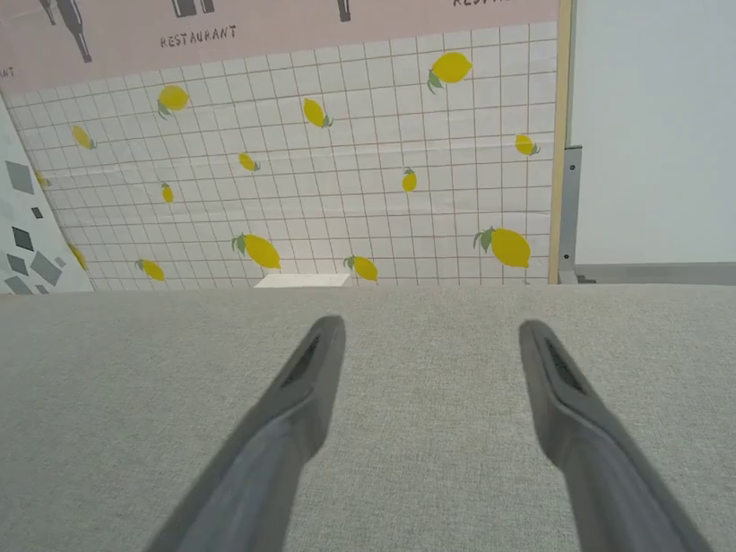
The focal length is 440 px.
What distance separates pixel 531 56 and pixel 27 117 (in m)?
1.169

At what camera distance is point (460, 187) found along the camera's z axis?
903mm

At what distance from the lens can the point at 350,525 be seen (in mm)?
228

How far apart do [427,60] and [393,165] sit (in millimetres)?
206

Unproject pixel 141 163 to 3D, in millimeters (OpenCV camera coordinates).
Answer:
(-529, -264, 1108)

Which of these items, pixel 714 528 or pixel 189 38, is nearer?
pixel 714 528

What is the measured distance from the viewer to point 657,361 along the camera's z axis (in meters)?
0.301

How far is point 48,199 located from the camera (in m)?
1.245

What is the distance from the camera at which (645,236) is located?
0.997 metres

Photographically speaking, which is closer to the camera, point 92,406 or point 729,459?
point 729,459

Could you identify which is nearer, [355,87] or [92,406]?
[92,406]

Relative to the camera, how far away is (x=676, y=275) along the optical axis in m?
1.014

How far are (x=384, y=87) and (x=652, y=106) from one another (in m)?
0.565

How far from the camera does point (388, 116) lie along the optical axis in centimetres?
88.8

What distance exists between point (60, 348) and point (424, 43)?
0.729 m

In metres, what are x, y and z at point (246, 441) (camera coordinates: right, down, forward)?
(-0.020, 0.028, 0.076)

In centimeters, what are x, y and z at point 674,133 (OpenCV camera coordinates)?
(65.6, -30.8, 88.8)

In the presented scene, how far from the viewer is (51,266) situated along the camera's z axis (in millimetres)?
1371

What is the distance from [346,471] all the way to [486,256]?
0.761 metres

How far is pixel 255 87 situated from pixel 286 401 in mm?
968

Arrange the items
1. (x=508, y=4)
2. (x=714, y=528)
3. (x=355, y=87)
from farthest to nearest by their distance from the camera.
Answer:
(x=355, y=87), (x=508, y=4), (x=714, y=528)

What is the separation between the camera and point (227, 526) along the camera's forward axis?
6.4 centimetres

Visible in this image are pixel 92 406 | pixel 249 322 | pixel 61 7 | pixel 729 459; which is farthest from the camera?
pixel 61 7
